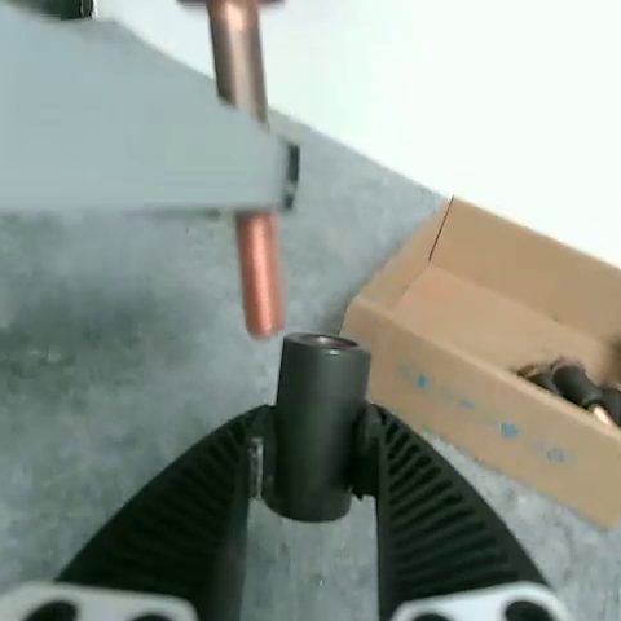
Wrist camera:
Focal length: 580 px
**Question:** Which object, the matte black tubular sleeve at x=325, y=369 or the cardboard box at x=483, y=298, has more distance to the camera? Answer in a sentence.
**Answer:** The cardboard box is more distant.

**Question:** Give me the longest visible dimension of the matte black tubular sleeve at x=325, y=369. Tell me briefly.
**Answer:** Best guess, 3.6cm.

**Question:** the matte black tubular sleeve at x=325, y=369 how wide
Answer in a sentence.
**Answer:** I'd say 1.6cm.

